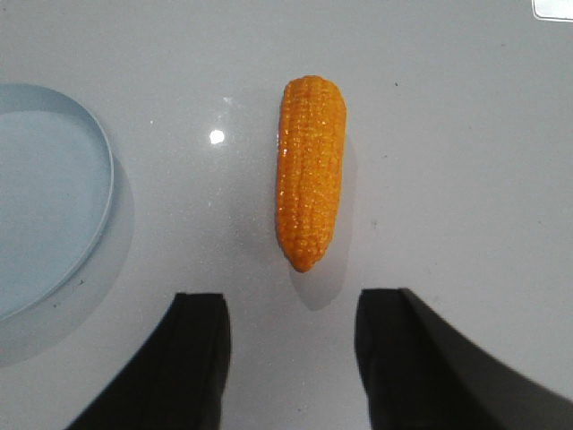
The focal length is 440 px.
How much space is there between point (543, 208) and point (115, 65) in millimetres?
340

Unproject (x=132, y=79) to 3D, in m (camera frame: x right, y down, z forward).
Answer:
(-0.122, -0.101, 0.359)

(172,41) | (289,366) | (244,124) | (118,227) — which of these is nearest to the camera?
(289,366)

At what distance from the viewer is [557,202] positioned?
0.30 metres

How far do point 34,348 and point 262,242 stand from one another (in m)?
0.16

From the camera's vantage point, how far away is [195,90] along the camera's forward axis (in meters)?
0.35

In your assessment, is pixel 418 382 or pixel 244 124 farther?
pixel 244 124

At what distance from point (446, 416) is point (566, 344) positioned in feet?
0.80

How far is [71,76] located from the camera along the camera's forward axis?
1.189ft

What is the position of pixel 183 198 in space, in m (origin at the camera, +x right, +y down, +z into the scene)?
(-0.071, -0.004, 0.316)

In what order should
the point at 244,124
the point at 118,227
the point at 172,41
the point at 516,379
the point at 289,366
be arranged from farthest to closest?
the point at 172,41 > the point at 244,124 > the point at 118,227 > the point at 289,366 > the point at 516,379

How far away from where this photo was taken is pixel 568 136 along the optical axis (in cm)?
32.2

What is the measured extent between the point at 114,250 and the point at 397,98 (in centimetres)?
23.6

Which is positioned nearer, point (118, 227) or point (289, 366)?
point (289, 366)

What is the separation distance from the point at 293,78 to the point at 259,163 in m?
0.08

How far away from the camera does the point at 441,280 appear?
285 mm

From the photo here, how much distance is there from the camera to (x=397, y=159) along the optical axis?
32.0 centimetres

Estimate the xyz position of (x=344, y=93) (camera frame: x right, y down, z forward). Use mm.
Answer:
(47, -87, 344)

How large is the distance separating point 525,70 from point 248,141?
22.2 cm

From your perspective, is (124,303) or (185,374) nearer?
(185,374)

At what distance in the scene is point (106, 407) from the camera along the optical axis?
0.07 m

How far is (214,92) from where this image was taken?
0.35m

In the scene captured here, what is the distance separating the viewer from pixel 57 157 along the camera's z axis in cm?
33.2
